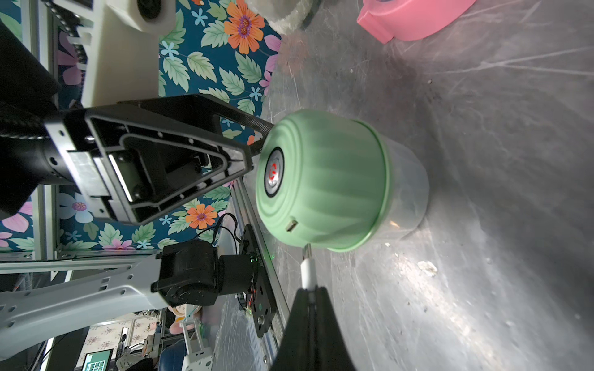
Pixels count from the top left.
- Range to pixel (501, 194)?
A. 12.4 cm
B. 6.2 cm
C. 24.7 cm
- A
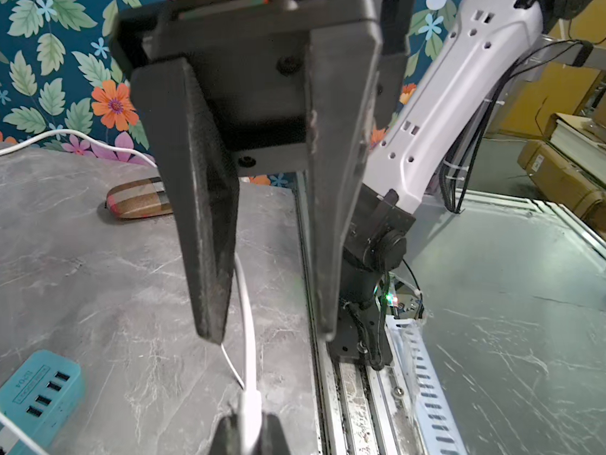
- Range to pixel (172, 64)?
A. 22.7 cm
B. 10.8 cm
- B
